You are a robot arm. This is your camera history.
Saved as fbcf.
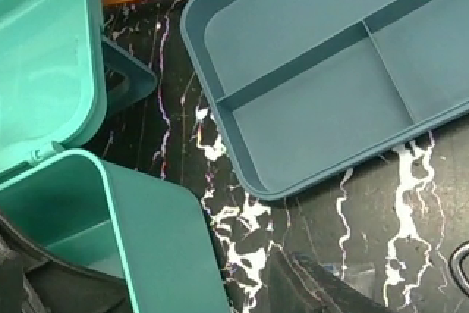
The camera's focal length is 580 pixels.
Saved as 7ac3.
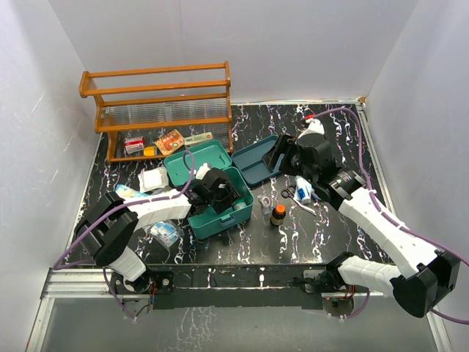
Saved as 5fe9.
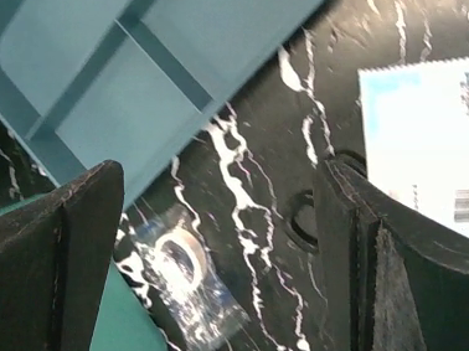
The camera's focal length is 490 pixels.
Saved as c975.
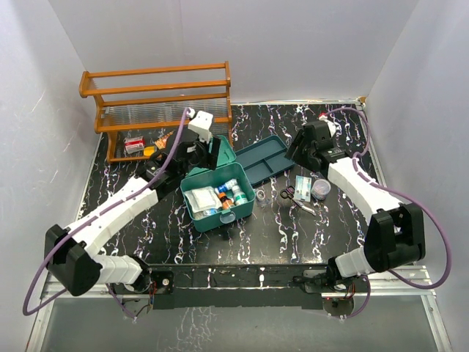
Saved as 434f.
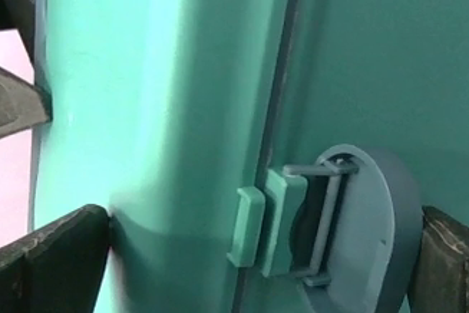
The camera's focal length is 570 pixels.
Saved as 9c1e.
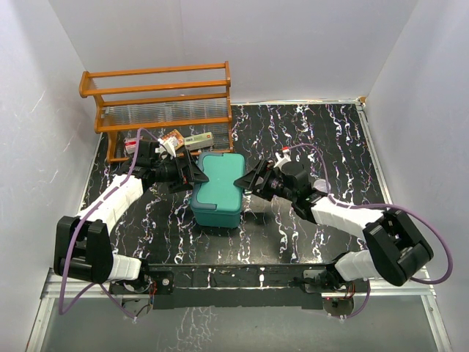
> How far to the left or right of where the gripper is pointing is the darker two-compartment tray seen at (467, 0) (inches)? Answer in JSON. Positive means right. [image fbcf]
{"right_in": 7.2}
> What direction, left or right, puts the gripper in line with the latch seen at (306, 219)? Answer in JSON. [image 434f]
{"result": "right"}
